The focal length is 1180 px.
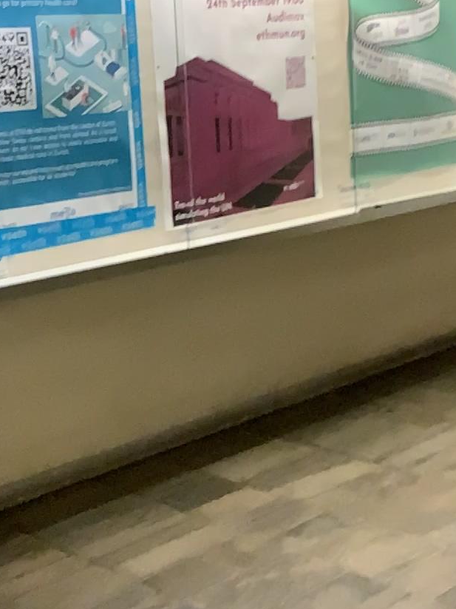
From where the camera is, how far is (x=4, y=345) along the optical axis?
396 centimetres

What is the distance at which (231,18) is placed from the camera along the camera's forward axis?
14.8 ft

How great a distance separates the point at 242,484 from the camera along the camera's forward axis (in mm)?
4172

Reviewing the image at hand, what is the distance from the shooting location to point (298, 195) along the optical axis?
194 inches

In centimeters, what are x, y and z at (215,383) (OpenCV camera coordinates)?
(-5, 31, 472)

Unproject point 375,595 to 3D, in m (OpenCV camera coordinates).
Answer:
(0.39, 0.78, 3.29)

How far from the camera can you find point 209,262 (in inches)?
182

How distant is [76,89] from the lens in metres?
4.02

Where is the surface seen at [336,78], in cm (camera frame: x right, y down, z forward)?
(46, -95, 500)

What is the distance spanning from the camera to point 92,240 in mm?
4128

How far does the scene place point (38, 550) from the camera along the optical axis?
3639 mm

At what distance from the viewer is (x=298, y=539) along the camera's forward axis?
3.67 m
